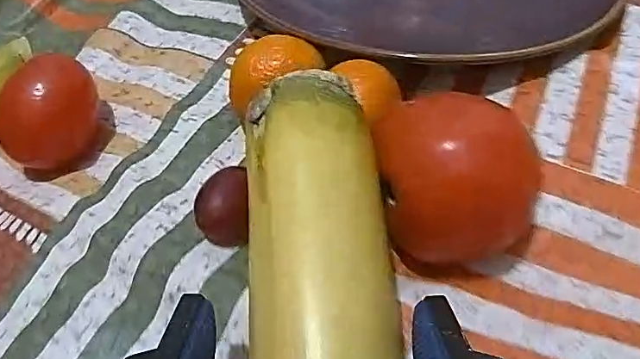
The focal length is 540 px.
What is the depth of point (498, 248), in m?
0.140
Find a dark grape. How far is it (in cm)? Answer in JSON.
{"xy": [222, 204], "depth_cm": 15.7}
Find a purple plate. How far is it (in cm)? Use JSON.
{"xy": [412, 0], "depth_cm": 22.8}
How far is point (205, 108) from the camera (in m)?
0.211
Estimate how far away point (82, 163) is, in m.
0.200
